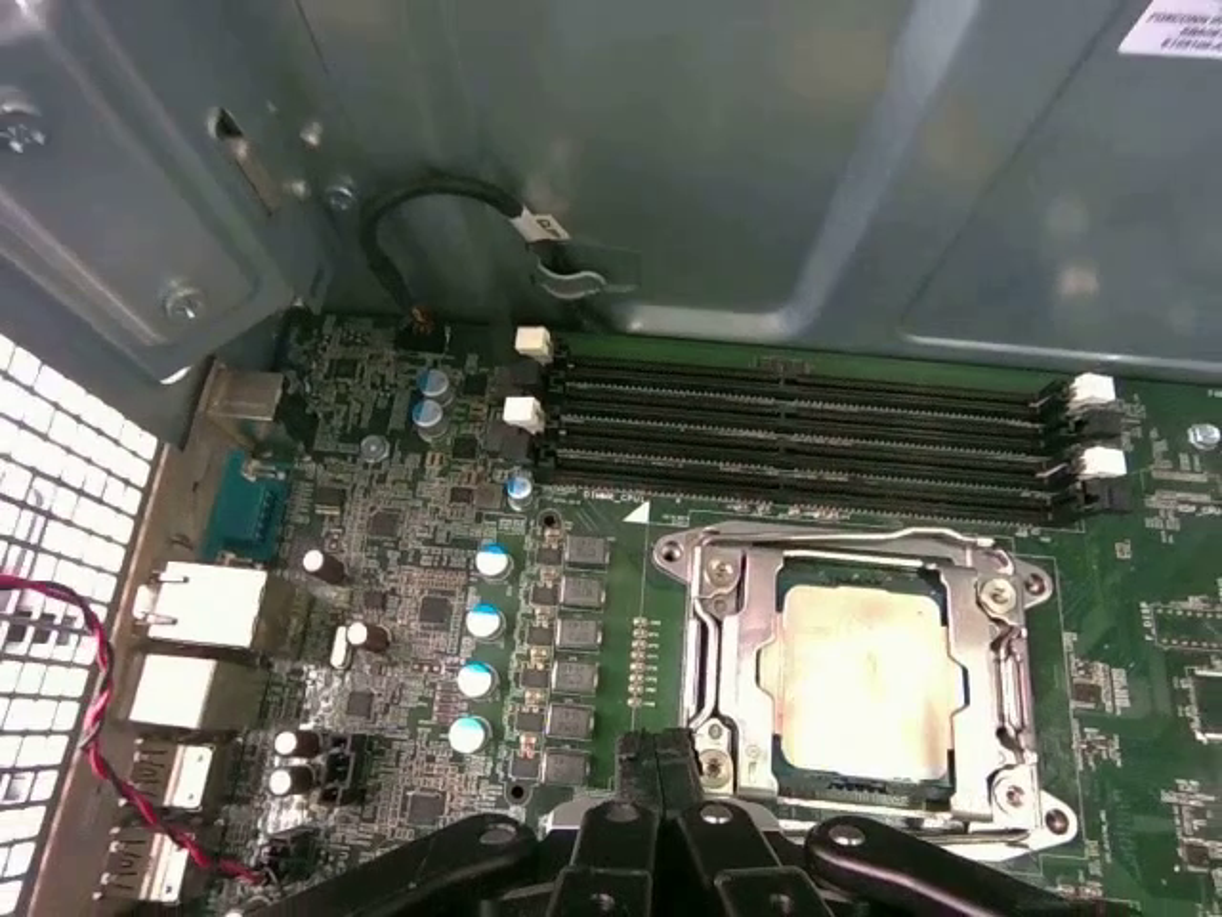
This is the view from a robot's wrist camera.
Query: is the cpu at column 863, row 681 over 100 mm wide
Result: no
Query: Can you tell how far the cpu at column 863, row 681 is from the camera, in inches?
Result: ~7.0 in
